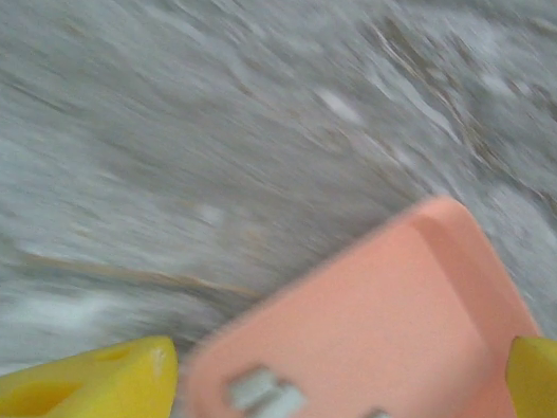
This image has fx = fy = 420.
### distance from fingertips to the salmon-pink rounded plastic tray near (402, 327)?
17.3 cm

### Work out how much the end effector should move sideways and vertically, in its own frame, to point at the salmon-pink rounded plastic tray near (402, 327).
right: 3.8 cm, down: 10.8 cm

